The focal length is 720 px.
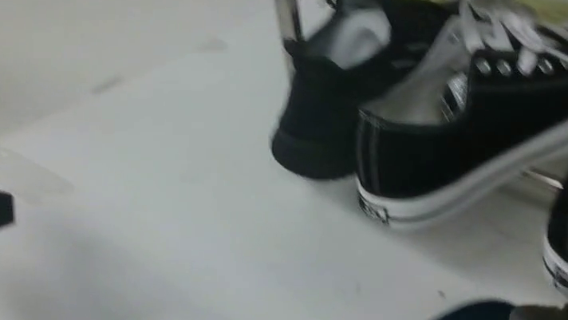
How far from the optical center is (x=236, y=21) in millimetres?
1098

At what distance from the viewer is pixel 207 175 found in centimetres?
73.8

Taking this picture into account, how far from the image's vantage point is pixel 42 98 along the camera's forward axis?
967 millimetres

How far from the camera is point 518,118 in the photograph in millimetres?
515

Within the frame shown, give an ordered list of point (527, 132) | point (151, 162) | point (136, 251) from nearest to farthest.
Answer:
point (527, 132) < point (136, 251) < point (151, 162)

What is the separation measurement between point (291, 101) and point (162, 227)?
0.186 m

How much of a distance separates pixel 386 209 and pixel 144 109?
47.0 centimetres

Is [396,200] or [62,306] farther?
[62,306]

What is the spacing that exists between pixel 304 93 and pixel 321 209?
13.3 centimetres

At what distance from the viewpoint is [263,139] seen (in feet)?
2.561

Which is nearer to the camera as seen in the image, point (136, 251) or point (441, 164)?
point (441, 164)

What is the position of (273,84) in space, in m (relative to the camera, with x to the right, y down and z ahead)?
(-0.013, -0.093, 0.897)

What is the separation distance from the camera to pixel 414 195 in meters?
0.495

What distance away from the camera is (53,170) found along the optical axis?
795 millimetres

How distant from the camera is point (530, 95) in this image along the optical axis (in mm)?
519

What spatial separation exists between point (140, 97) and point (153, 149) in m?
0.140

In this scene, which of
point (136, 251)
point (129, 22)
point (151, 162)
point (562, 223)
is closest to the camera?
point (562, 223)

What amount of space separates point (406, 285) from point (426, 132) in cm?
13.6

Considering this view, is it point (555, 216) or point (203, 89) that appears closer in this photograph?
point (555, 216)

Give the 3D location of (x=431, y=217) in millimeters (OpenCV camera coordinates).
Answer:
(102, 40, 502)

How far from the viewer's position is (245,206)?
0.680m

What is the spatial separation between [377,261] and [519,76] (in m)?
0.180

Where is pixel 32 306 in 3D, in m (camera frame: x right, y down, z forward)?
(-0.213, 0.124, 0.605)
